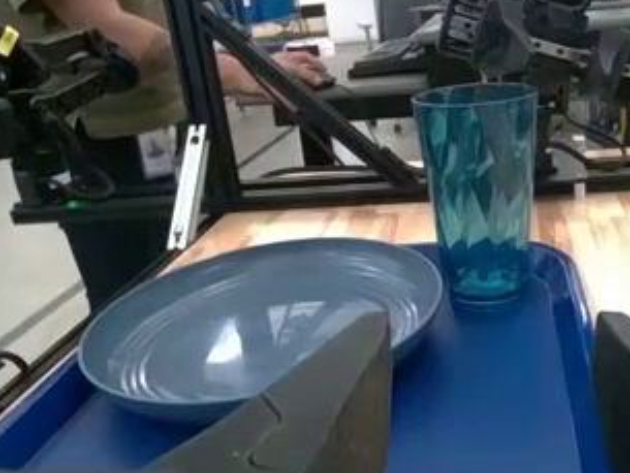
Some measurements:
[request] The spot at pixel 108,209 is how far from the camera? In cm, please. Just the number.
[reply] 88.8
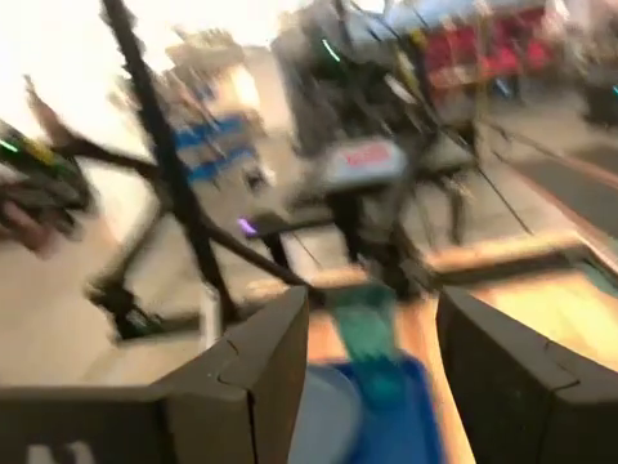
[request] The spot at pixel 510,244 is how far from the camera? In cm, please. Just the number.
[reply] 89.8
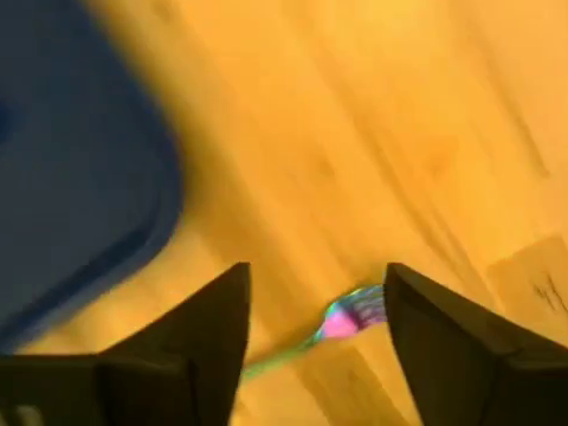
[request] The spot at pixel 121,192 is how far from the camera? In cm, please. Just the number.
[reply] 22.7
